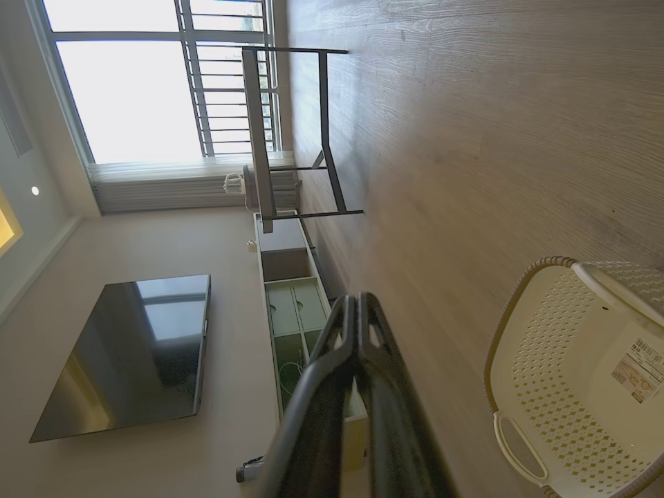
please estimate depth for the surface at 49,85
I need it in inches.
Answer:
118.1
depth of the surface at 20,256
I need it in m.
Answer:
2.808
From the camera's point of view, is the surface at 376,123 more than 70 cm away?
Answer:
Yes
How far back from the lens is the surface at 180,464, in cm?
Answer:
155.7
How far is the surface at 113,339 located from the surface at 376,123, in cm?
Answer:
189.0
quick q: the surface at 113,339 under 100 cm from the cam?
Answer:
No
